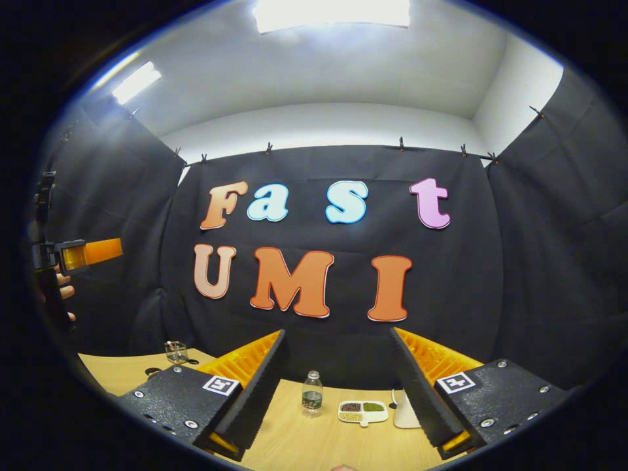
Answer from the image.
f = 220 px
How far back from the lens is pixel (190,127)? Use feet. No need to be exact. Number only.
7
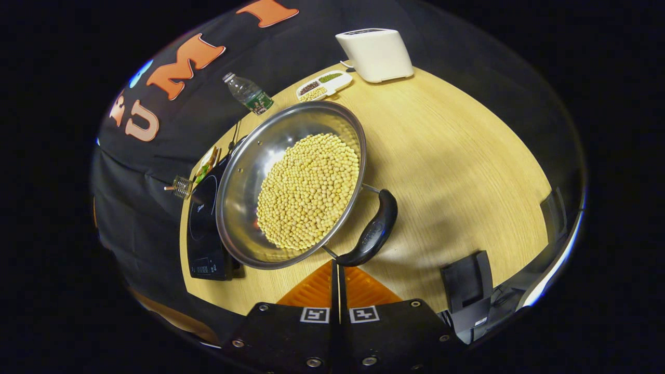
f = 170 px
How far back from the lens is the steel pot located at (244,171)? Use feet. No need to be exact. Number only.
1
